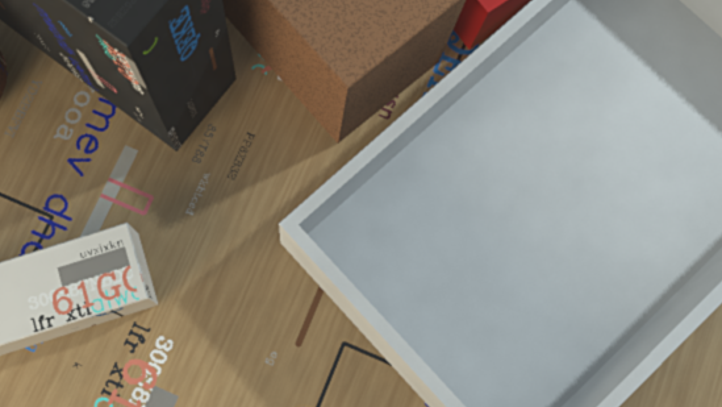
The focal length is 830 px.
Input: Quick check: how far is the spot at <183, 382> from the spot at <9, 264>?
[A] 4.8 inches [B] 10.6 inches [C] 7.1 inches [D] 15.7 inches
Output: A
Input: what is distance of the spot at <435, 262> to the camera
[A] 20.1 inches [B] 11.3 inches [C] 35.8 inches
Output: A
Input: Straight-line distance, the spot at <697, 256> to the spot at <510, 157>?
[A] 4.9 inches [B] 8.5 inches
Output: A
